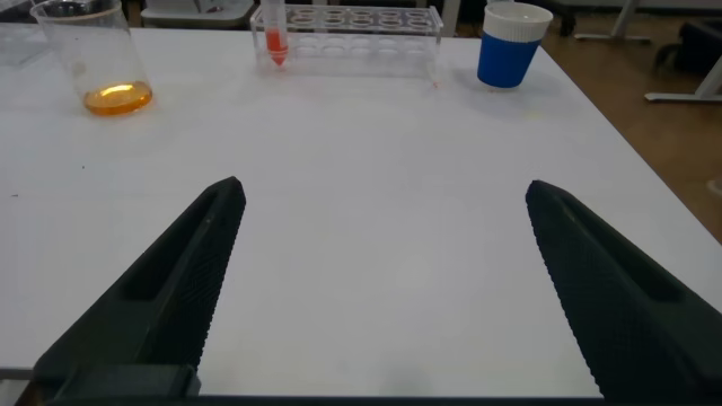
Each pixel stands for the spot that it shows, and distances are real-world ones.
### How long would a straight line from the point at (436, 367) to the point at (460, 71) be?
approx. 43.1 cm

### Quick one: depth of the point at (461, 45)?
approx. 59.4 cm

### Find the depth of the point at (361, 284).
approx. 26.7 cm

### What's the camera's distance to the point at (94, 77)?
approx. 39.1 cm

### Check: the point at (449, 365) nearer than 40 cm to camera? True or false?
true

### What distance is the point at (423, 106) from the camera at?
approx. 45.1 cm

